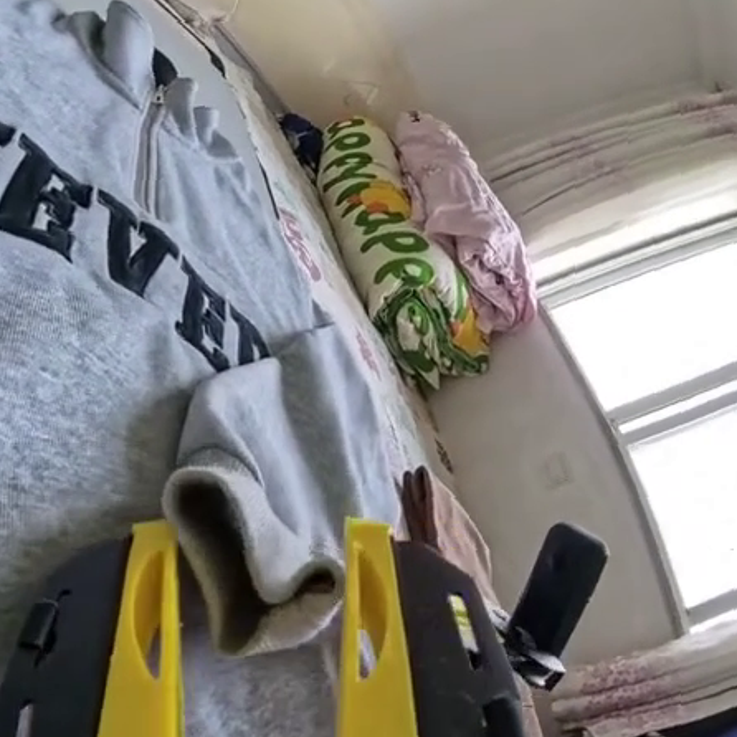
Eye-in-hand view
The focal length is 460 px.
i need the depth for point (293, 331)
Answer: 0.425 metres.
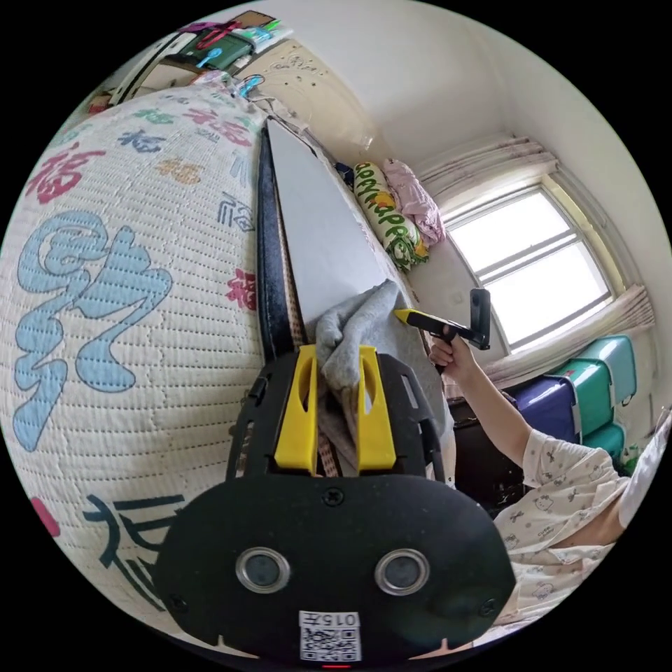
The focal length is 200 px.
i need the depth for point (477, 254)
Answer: 1.531 metres.
